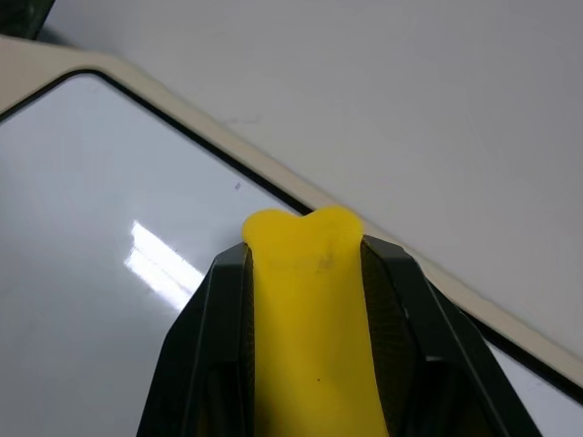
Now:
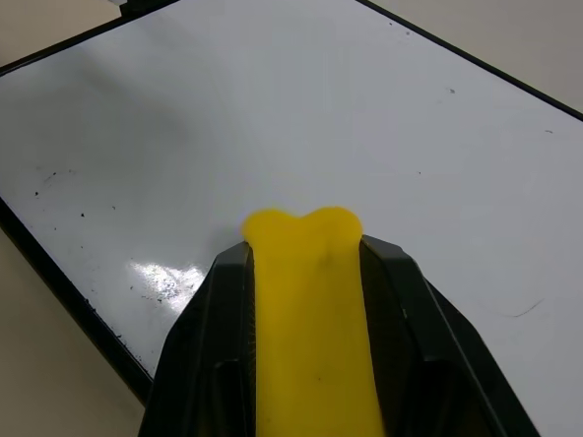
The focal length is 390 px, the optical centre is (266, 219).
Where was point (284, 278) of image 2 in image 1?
moved
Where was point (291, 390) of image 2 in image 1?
moved
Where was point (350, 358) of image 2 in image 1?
moved
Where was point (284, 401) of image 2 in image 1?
moved
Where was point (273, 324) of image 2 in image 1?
moved
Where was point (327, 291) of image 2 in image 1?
moved
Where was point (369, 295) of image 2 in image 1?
on the gripper
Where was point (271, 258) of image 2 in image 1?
moved
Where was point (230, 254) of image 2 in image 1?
on the gripper
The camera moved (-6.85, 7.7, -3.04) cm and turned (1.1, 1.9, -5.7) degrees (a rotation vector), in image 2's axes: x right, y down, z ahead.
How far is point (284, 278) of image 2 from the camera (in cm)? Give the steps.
Match in image 1: it moved, so can't triangulate
Depth ≈ 9.4 cm
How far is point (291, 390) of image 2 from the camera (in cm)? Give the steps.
Match in image 1: it moved, so can't triangulate
Depth ≈ 8.0 cm
